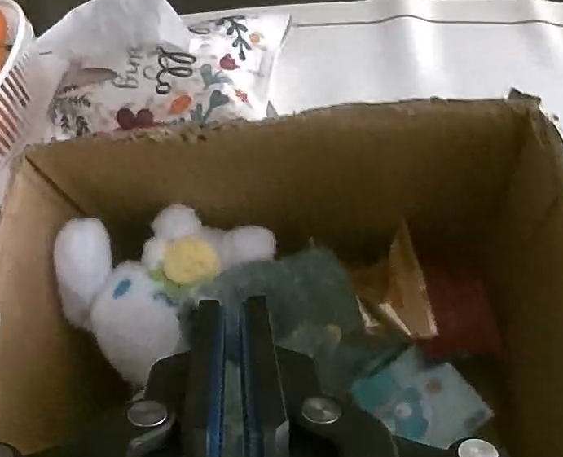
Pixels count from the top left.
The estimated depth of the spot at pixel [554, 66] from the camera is 363 millimeters.
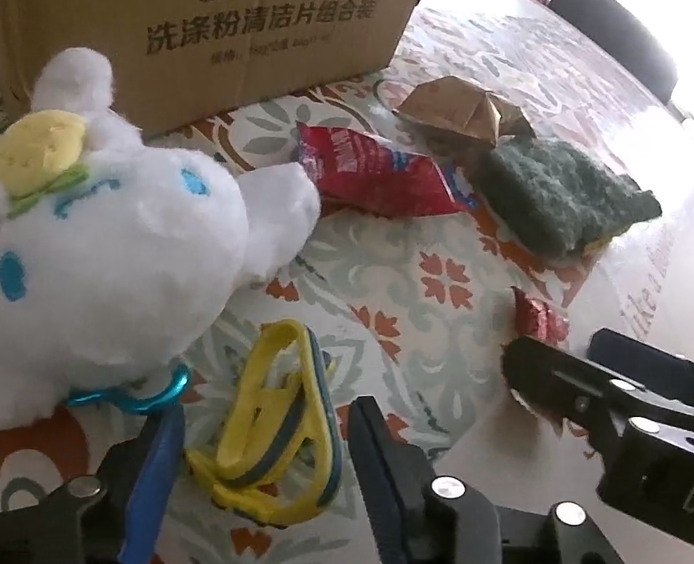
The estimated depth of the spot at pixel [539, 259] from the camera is 213 millimeters.
